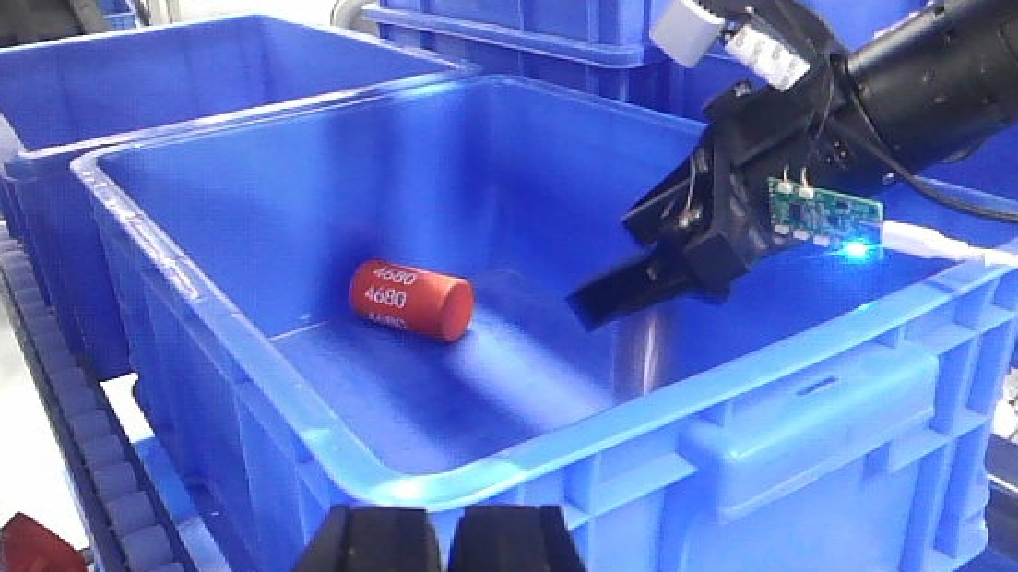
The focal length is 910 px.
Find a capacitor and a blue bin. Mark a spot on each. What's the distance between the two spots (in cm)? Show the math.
Capacitor: at (412, 299), depth ≈ 63.1 cm
Blue bin: at (781, 414), depth ≈ 29.0 cm
Gap across the image ≈ 12.7 cm
Depth gap = 63.1 − 29.0 = 34.1 cm
Total distance = √(gap across the image² + depth gap²) = √(12.7² + 34.1²) = 36.4 cm
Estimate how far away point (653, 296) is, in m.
0.450
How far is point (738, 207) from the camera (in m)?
0.396
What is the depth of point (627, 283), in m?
0.465
